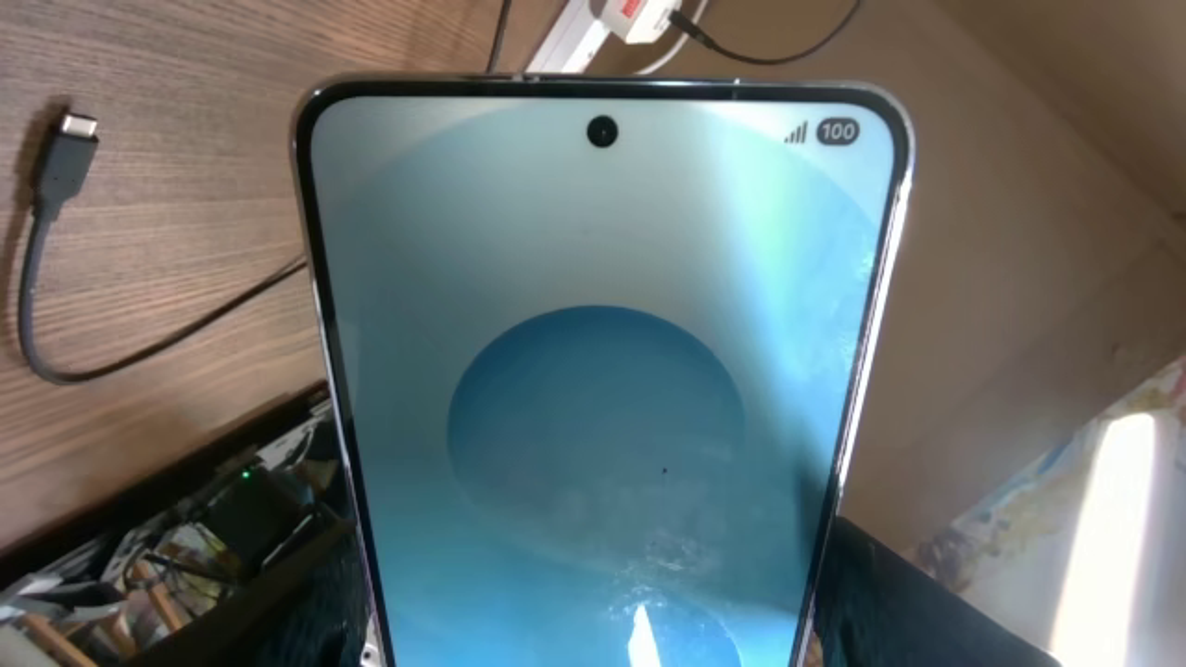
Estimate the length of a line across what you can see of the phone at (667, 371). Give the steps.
Actual span: about 7.1 cm
Endpoints: (328, 371), (868, 371)
Span in the image = 868 - 328 = 540 px
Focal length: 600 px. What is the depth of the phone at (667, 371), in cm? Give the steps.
Depth = focal length * actual span / span in the image = 600 * 7.1 / 540 = 7.9 cm
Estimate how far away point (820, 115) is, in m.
0.068
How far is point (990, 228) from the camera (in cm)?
78.6
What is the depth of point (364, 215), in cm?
7.1
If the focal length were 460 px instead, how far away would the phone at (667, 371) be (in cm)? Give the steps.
Depth = focal length * actual span / span in the image = 460 * 7.1 / 540 = 6.0 cm
